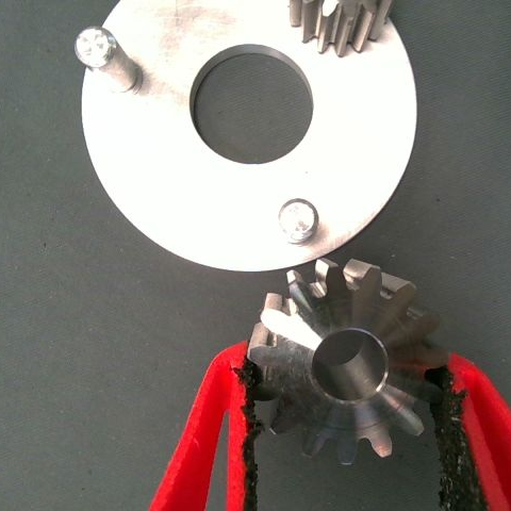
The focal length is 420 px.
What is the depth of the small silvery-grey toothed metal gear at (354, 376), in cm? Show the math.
Real span ≈ 4.4 cm
Opposite edges: (318, 261), (380, 456)
Span in pixels = sqrt((380 - 318)^2 + (456 - 261)^2) = 205 px
Distance from the camera = focal length * real span / span in pixels = 420 * 4.4 / 205 = 9.0 cm
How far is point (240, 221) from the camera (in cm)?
16.9
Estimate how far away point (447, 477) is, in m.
0.080
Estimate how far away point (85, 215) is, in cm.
17.1
